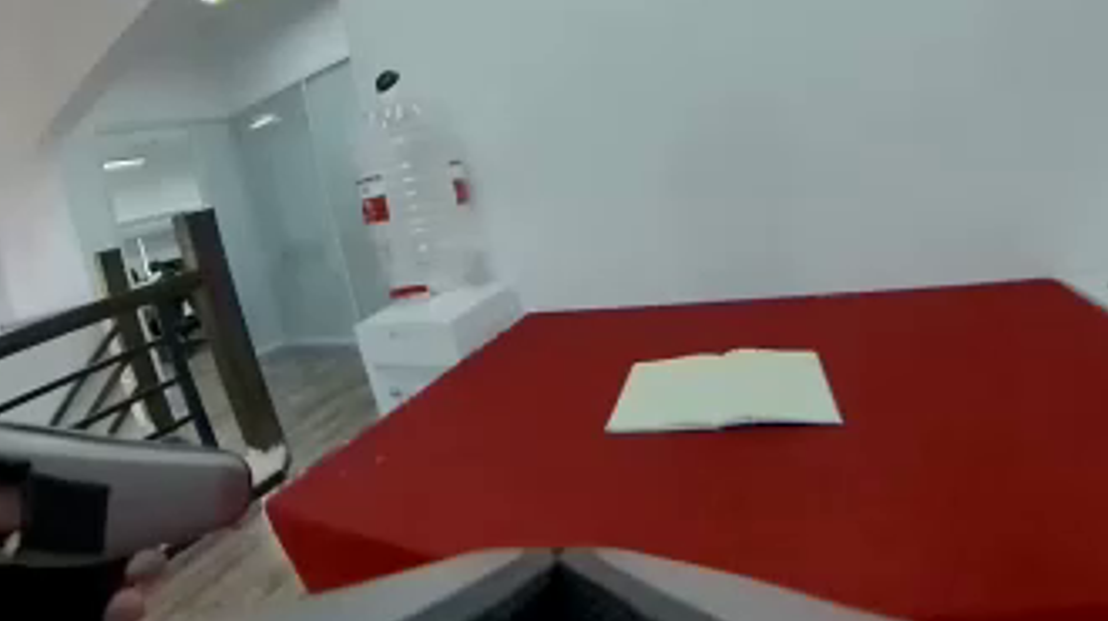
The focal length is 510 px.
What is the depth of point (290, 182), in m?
4.449
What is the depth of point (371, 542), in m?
0.522
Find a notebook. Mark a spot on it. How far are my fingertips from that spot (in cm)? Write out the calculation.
Where the fingertips would meet: pixel (514, 538), depth ≈ 10.7 cm
Notebook: pixel (730, 394), depth ≈ 67.3 cm
Forward = object depth − fingertip depth = 67.3 − 10.7 = 56.6 cm
Right of the fingertips ≈ 26.1 cm
Down from the fingertips ≈ 7.8 cm
Distance = √(forward² + right² + down²) = √(56.6² + 26.1² + 7.8²) = 62.8 cm
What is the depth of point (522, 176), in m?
1.212
